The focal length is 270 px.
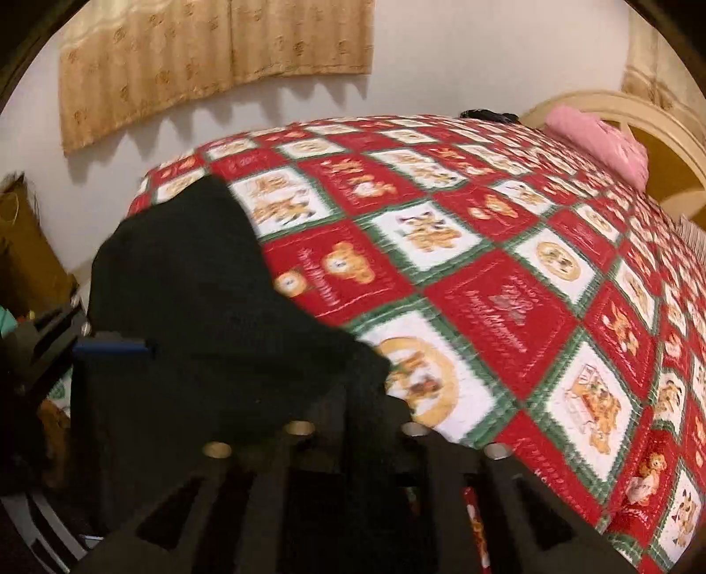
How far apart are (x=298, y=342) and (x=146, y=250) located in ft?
0.492

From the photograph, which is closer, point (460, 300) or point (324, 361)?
point (324, 361)

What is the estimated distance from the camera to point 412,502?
0.083 m

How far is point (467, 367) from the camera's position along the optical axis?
13.2 centimetres

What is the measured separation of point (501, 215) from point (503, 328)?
15.0cm

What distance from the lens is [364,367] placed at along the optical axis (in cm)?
12.0

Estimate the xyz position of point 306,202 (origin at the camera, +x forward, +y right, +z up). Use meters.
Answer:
(0.235, -0.045, 0.093)

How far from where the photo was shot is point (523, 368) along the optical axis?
0.131 metres

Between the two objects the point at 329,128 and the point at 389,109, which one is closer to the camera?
the point at 329,128

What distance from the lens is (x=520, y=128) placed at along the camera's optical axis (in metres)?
0.818

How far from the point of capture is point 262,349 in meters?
0.123

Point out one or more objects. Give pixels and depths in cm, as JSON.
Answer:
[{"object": "black cloth", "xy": [199, 287], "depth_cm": 14.3}]

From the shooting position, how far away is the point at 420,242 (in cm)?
20.0

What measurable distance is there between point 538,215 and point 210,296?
12.83 inches

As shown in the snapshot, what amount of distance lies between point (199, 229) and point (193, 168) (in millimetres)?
236

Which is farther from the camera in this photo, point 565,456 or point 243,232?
point 243,232

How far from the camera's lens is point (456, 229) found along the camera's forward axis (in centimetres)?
21.5

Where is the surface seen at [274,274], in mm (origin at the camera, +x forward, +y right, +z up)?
(171, -53, 19)
